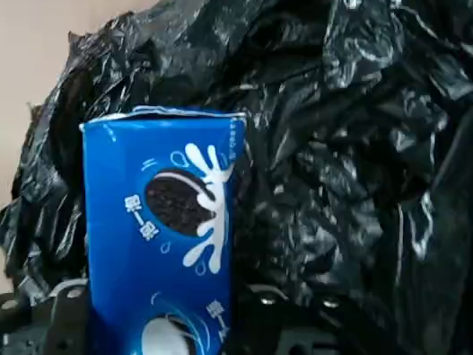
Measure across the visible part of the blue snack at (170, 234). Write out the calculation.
True size: about 3.8 cm
Edges: (88, 234), (231, 234)
Size in pixels = 231 - 88 = 143 px
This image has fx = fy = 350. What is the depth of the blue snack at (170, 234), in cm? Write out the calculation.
Depth = focal length * true size / size in pixels = 350 * 3.8 / 143 = 9.3 cm
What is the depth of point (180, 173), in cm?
8.9
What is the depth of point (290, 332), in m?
0.10
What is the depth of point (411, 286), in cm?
16.2
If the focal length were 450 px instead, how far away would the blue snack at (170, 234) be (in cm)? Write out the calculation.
Depth = focal length * true size / size in pixels = 450 * 3.8 / 143 = 12.0 cm
